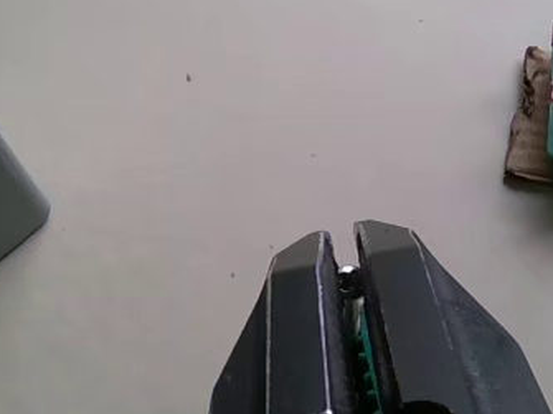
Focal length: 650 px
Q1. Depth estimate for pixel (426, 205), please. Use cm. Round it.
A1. It's roughly 14 centimetres from the lens.

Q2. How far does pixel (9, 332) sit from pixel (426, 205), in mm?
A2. Roughly 94 millimetres.

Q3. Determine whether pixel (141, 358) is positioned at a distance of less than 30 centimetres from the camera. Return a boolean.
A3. true

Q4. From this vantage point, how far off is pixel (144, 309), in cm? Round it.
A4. Looks like 13 centimetres.

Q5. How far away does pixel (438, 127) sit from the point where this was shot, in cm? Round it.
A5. Maybe 16 centimetres.

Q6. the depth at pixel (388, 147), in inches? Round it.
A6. Close to 6 inches.

